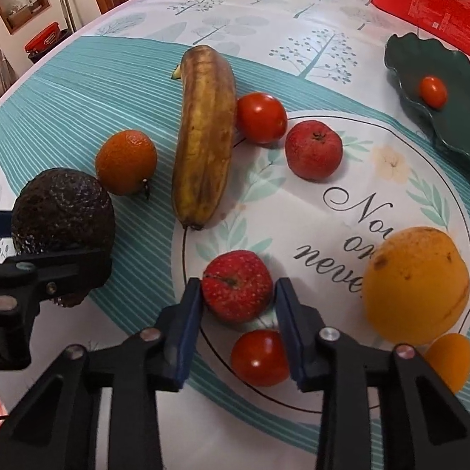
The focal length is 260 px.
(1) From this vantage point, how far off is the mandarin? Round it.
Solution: 0.13 m, roughly.
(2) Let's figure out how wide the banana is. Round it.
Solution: Roughly 0.03 m.
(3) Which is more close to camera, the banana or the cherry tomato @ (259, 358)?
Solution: The cherry tomato, by the look of it.
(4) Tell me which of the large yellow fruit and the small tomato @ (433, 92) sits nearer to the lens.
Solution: The large yellow fruit, it seems.
